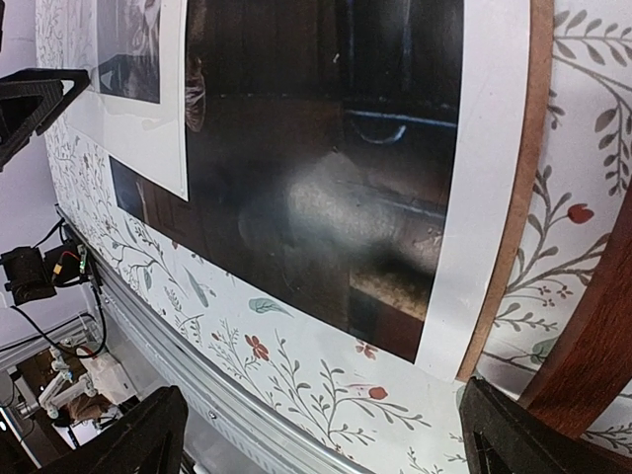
Operator: What's the 3D distance the point at (389, 291) to the point at (101, 221)? A rough figure will do.
Robot: 0.35 m
Operator: What's the 3D distance the point at (483, 390) to the point at (418, 39)? A rough figure will do.
Robot: 0.10 m
Operator: What's the 3D distance the point at (561, 214) to the point at (517, 276)? A rough figure will do.
Robot: 0.02 m
Operator: which is nearer, the point at (282, 216) or the point at (483, 390)
Robot: the point at (483, 390)
Operator: What's the depth to the point at (561, 214)? A rough figure will do.
Robot: 0.07 m
Operator: which one closer to camera, the point at (101, 221) or the point at (389, 291)?
Robot: the point at (389, 291)
Operator: What is the depth value of the point at (418, 39)? A rough figure will do.
Robot: 0.07 m
Operator: Distance of the point at (517, 276) from the lens? A rough figure will do.
Robot: 0.08 m
